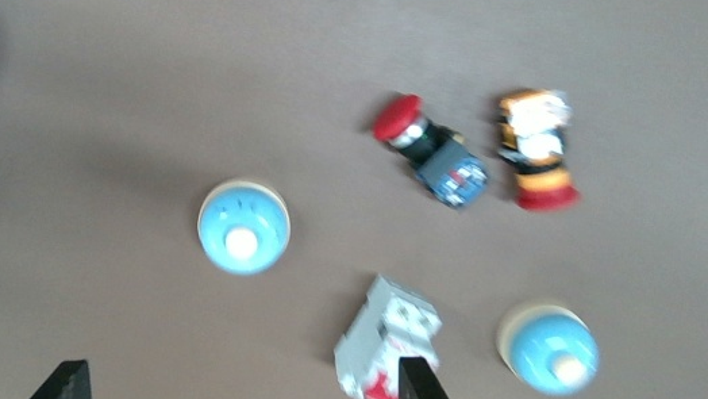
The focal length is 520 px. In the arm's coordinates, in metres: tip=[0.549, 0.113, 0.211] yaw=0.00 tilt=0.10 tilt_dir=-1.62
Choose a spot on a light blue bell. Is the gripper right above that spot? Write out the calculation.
Light blue bell: at (243, 227)
Spot straight below the gripper: (260, 213)
Offset right in the image ~ -0.010 m
Offset up in the image ~ -0.008 m
Image right, in the arm's axes = (cos(yaw), sin(yaw)) = (cos(0.00), sin(0.00)) = (1.000, 0.000)
Image up, in the arm's axes = (-sin(yaw), cos(yaw)) = (0.000, 1.000)
Move = offset right * image right + offset up * image up = -0.010 * (1.000, 0.000) + (-0.008) * (0.000, 1.000) = (-0.010, -0.008) m
Target = tip + move = (0.549, 0.113) + (-0.010, -0.008) = (0.539, 0.105) m
Distance to move = sqrt((-0.010)**2 + (-0.008)**2) = 0.013 m
Lined up (within 0.02 m)? 0.013 < 0.02, so yes
